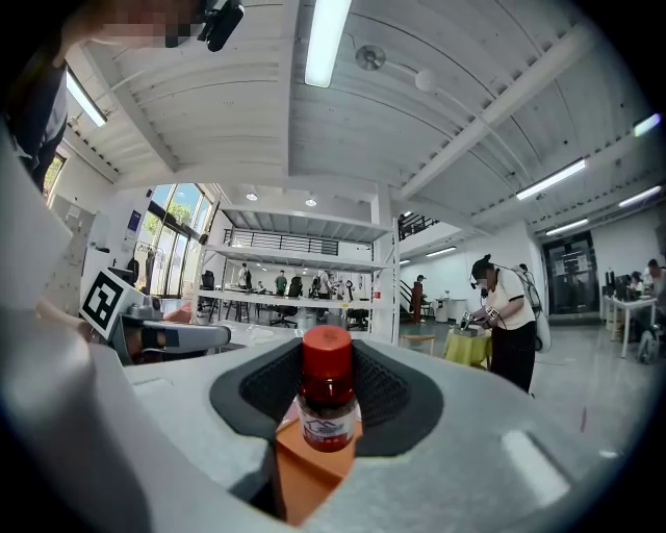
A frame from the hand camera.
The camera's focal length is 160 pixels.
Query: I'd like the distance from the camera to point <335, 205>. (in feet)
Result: 22.9
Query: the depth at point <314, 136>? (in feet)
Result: 5.3
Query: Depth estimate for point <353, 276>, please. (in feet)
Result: 16.4
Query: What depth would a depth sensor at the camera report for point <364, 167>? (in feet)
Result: 6.8
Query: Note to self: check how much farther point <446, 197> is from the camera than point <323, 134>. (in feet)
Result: 2.8
